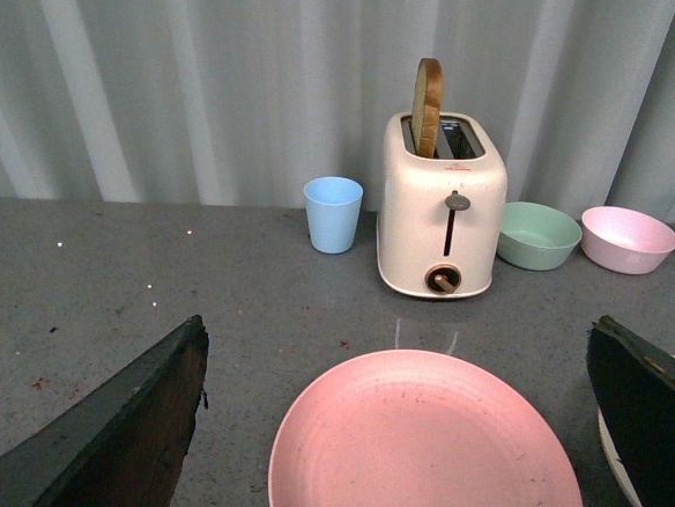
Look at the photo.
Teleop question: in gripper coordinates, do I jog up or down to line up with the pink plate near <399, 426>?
Down.
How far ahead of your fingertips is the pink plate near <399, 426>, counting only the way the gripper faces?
0.190 m.
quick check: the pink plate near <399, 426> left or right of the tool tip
Right.
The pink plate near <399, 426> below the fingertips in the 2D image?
Yes.
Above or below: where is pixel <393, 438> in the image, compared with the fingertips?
Below.
